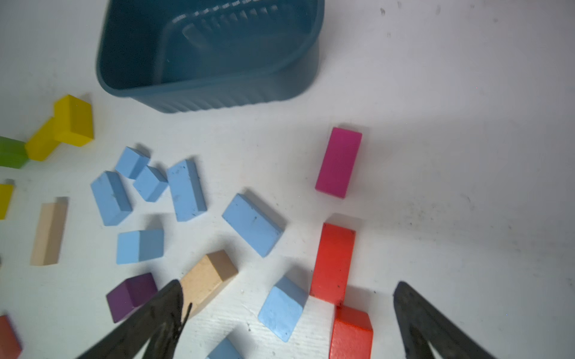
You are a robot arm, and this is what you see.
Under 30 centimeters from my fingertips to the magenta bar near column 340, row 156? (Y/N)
Y
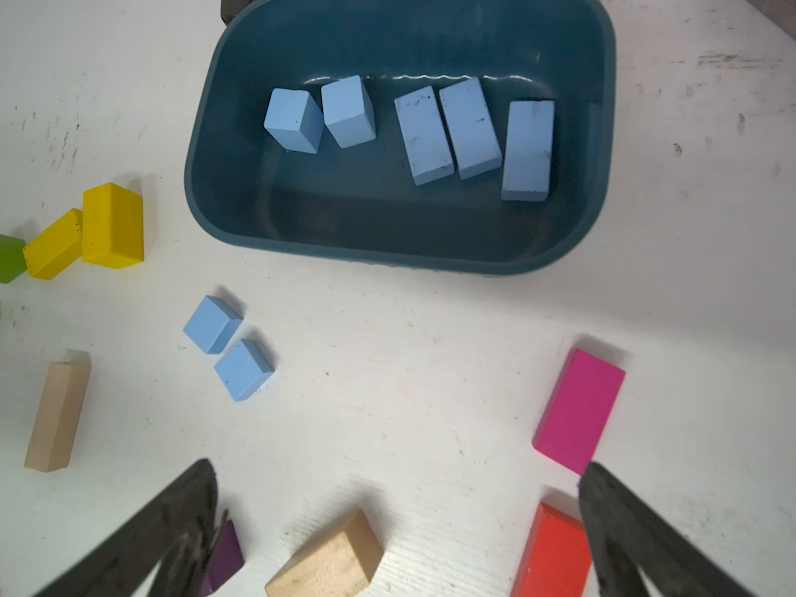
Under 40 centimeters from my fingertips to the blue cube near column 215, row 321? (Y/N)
Y
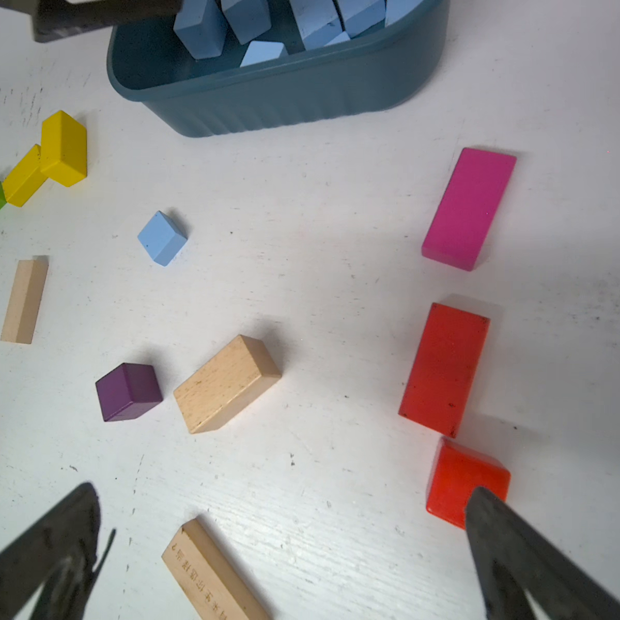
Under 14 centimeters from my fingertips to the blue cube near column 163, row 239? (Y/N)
N
